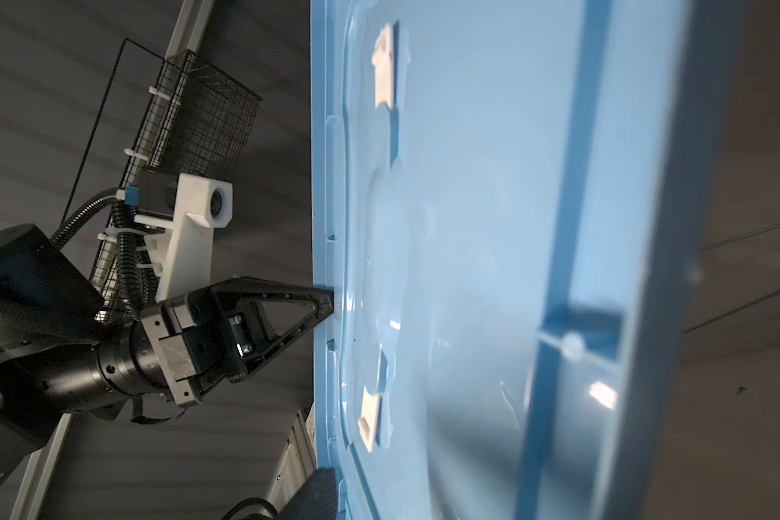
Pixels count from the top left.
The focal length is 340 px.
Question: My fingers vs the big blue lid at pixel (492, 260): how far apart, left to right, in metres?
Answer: right 0.013

